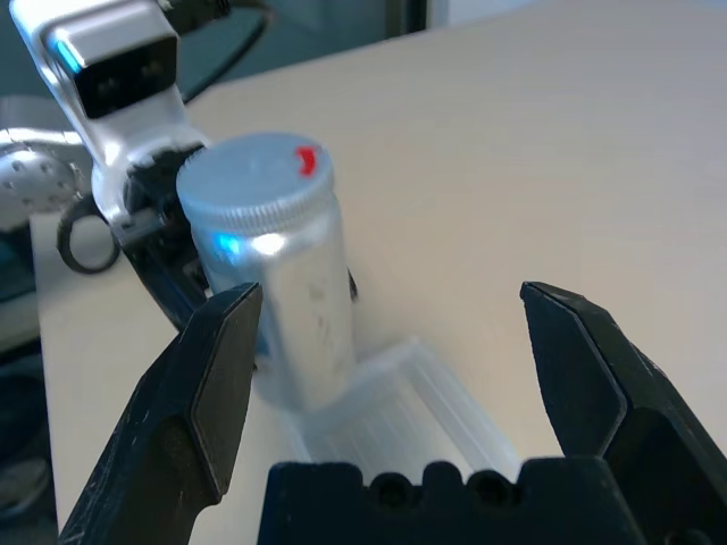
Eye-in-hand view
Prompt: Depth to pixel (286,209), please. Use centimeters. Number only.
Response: 14.2

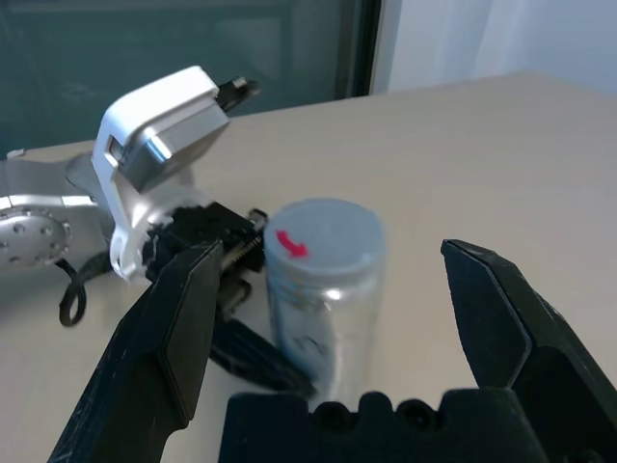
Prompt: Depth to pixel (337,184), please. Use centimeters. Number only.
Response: 55.7

